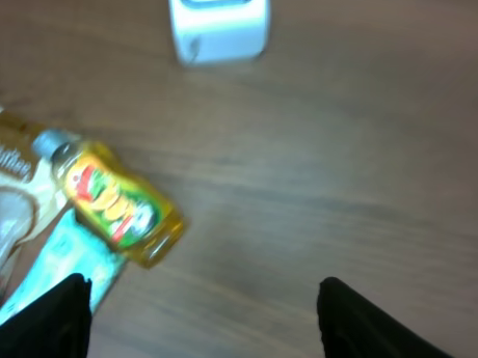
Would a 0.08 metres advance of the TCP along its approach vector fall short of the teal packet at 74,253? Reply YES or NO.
YES
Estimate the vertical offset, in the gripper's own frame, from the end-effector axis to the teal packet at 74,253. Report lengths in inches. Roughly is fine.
Down 5 inches
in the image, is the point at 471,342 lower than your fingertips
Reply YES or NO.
YES
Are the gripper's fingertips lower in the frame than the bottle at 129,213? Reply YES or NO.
YES
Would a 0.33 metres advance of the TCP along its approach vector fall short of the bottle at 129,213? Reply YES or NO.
NO
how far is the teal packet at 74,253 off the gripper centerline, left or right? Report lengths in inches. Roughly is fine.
Left 5 inches
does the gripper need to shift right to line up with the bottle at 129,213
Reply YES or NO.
NO
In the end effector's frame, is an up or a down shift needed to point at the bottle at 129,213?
Down
